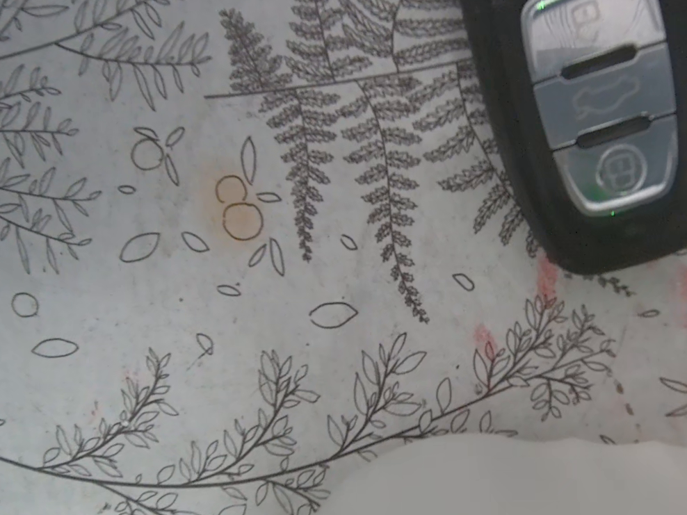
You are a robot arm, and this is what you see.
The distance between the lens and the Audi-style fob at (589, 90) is 74 mm.
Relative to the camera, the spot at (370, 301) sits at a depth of 103 mm.
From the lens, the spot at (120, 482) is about 125 mm away.
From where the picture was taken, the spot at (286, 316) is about 109 mm away.
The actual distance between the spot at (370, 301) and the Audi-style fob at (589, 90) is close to 58 mm.
